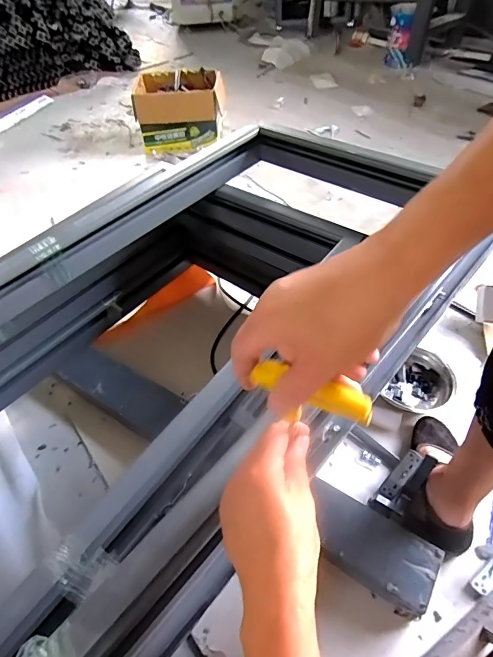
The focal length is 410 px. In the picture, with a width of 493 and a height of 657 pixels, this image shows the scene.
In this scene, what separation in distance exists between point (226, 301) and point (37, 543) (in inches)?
27.33

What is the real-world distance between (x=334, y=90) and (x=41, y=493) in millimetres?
2323

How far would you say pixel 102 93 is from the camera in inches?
88.83

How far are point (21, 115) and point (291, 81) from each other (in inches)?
58.14

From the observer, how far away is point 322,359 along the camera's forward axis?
238mm

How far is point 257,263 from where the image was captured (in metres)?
1.00

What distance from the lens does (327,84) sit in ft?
7.27

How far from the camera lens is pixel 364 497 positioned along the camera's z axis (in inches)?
31.12

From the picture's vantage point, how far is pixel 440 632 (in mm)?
640

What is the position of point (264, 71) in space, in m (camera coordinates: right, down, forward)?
(0.109, -1.527, 2.444)

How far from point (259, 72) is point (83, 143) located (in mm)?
1234

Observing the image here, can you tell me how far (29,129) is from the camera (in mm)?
1996

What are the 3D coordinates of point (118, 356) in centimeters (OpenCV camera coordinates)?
(-32.6, 7.2, 105.4)

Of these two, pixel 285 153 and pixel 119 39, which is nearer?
pixel 285 153

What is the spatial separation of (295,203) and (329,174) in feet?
2.37

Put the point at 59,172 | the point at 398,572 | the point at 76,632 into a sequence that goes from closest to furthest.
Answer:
1. the point at 76,632
2. the point at 398,572
3. the point at 59,172

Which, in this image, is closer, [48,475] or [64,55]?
[48,475]

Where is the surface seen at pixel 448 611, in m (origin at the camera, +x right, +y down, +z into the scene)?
(0.321, 0.449, 0.658)

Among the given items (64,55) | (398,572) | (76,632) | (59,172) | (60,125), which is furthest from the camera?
(64,55)

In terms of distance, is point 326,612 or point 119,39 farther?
point 119,39

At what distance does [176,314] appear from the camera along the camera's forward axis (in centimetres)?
112.1

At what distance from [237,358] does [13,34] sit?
2.57 meters

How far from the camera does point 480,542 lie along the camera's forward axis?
729mm
